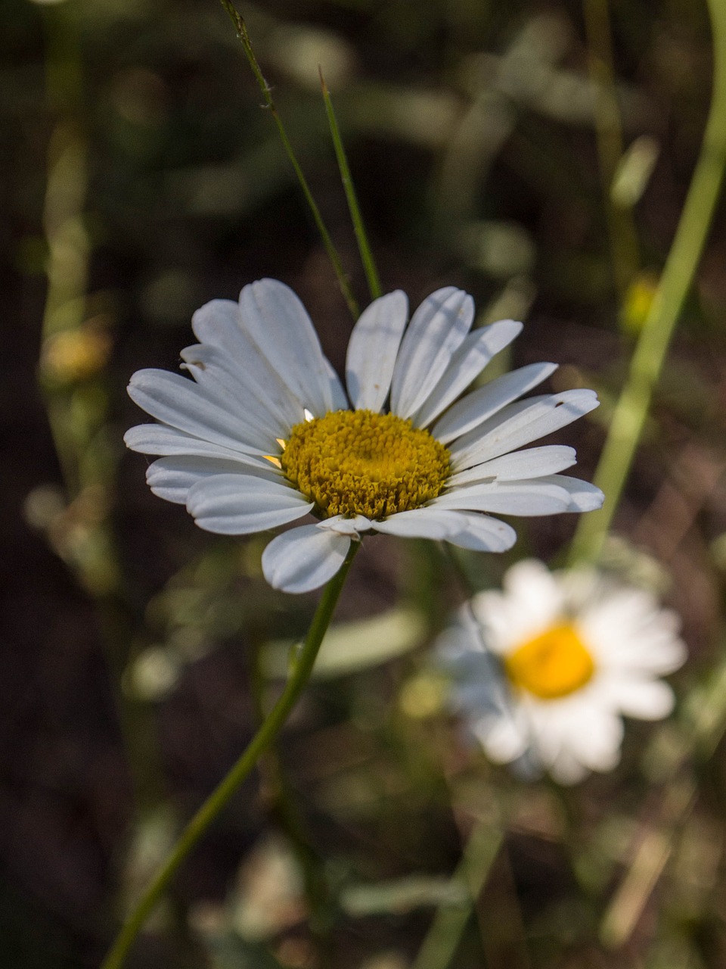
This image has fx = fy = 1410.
Give me the width of the blurred yellow flower bud at <76, 353>, please. In millimeters, please. Just the number. -> 10
How long is the yellow disc floret at <365, 463> please, in millimeters? Just the number. -> 16
Figure out whether the white daisy flower at <357, 438> or the out-of-focus stalk at <80, 395> is nearer the camera. -> white daisy flower
The white daisy flower at <357, 438> — how long is it, in millimeters? Just the number. -> 42
